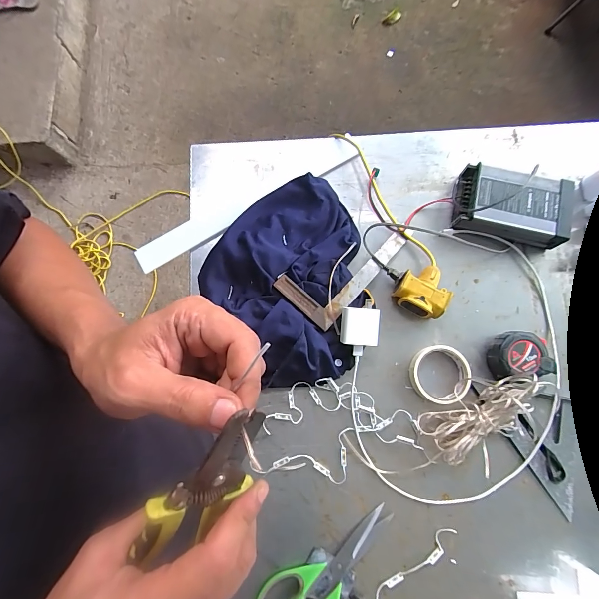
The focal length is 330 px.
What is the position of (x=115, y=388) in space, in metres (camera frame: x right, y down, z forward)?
(-0.093, 0.045, 0.165)

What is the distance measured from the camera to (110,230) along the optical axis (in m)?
1.429

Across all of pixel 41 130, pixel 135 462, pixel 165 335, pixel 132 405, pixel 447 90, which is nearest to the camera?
pixel 132 405

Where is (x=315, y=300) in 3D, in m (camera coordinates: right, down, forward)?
(0.025, 0.002, 0.527)

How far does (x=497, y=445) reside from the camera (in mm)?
523

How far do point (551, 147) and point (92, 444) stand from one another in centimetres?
84.4

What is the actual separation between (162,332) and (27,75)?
2036 mm

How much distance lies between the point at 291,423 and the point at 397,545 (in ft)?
0.773

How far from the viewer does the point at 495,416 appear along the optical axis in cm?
49.2

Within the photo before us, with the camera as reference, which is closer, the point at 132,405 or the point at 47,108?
the point at 132,405

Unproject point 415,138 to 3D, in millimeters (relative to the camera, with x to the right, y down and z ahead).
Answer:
(225, -312, 631)

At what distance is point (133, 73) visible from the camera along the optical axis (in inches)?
63.99

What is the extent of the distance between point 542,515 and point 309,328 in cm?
46.3

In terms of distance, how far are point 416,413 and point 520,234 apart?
351 mm

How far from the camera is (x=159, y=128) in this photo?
62.37 inches

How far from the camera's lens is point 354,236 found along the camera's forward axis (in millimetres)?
578

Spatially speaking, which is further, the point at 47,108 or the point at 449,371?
the point at 47,108

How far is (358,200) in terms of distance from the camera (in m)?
0.610

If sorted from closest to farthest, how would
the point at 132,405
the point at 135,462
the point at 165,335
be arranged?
the point at 132,405, the point at 165,335, the point at 135,462

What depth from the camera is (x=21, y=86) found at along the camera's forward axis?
1472 mm

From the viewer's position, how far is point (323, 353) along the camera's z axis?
0.496m

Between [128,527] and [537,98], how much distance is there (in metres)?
2.068
